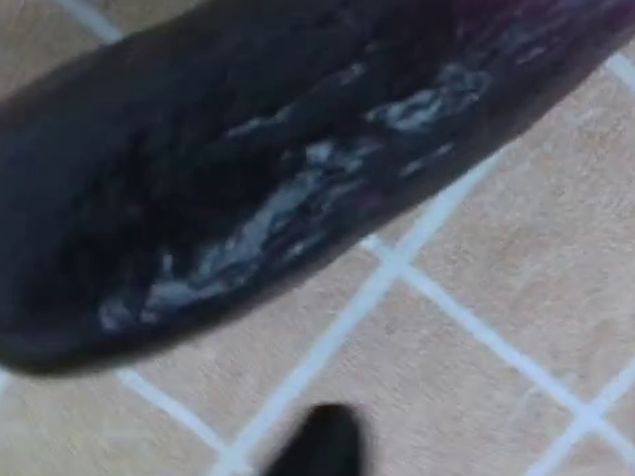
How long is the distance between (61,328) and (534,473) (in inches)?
3.05

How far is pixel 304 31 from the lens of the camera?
14.1 centimetres

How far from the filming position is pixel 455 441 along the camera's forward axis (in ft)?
0.63

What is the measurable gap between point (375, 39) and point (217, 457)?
0.09m

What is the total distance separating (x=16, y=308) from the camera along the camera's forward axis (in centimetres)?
15.7

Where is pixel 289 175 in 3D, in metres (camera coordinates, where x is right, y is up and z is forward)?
(-0.003, 0.007, 0.144)

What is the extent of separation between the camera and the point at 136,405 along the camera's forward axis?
8.05 inches

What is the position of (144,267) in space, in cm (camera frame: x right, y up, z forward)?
(-2.1, -0.3, 15.1)

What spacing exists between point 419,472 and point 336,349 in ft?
0.08

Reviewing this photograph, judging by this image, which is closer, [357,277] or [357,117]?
[357,117]

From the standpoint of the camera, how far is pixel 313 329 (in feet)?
0.63

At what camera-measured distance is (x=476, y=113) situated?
0.14 meters

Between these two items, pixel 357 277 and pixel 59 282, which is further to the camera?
pixel 357 277

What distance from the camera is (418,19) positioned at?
0.14 meters

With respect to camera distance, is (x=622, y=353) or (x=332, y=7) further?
(x=622, y=353)

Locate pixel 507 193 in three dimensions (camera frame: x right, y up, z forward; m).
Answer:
(0.027, 0.006, 0.175)

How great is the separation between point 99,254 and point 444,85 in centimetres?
4.7

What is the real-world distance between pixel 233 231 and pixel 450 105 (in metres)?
0.03

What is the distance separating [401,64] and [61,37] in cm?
6.7

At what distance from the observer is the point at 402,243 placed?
18.2 cm

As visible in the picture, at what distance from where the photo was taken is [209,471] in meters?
0.21
